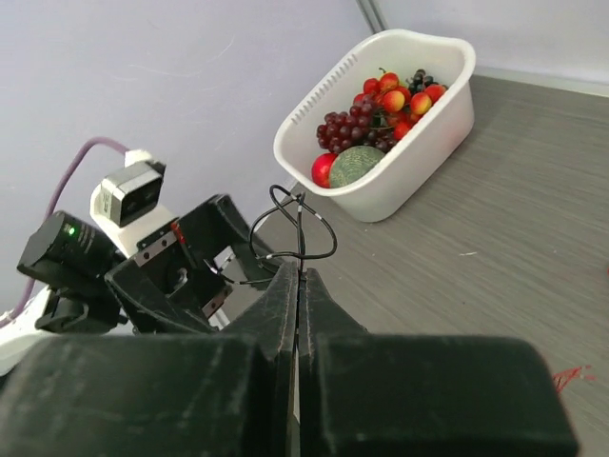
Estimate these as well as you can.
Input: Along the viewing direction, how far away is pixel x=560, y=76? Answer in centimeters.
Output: Close to 63.9 centimeters.
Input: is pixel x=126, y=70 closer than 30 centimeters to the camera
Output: no
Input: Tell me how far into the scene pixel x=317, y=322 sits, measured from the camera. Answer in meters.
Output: Close to 0.087 meters.
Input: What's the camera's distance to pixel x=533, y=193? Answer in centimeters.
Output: It's 56.4 centimeters away.
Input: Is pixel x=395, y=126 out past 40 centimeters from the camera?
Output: yes
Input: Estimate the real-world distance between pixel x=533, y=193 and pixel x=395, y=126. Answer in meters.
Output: I'd say 0.258 meters.
